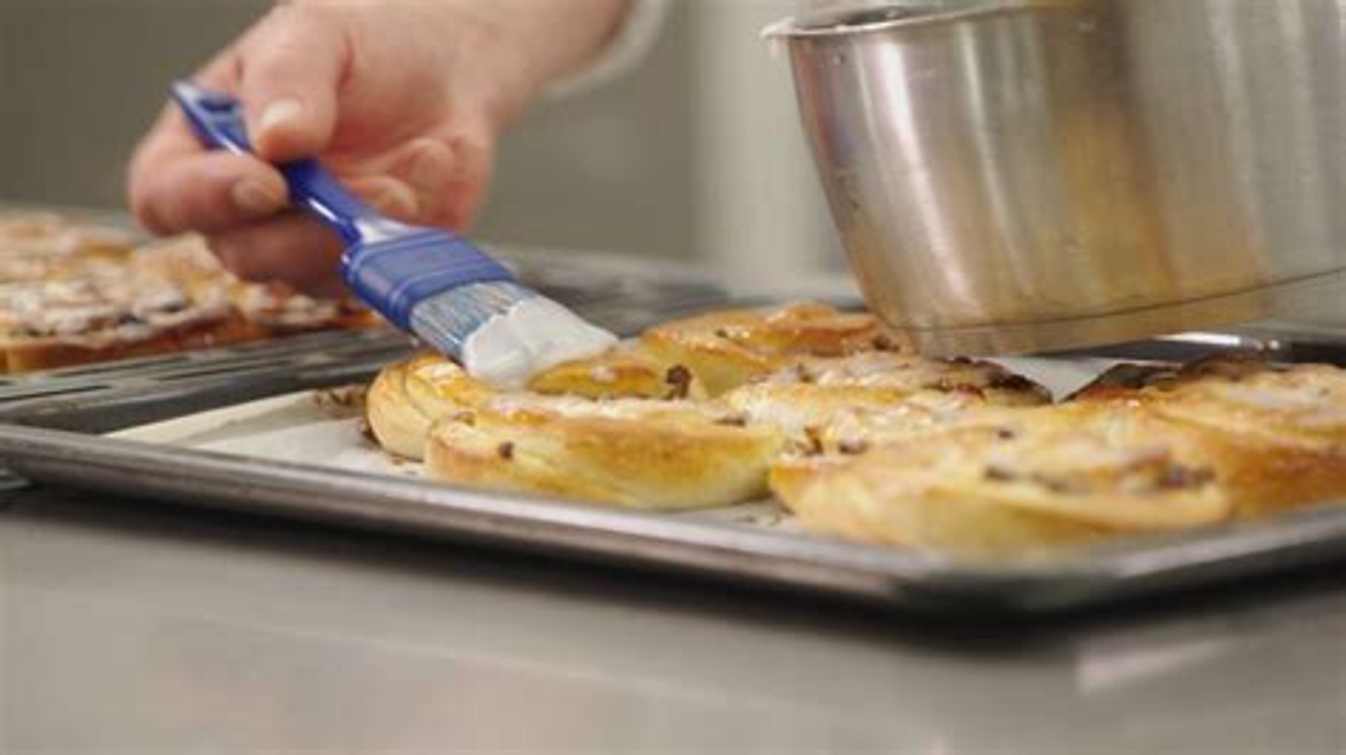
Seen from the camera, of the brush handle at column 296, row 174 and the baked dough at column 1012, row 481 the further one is the brush handle.
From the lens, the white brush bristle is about 104.5 centimetres away.
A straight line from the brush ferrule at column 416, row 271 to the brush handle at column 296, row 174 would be 13.6 centimetres long.
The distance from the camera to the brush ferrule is 109.5 centimetres.
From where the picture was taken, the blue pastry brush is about 109.5 centimetres away.
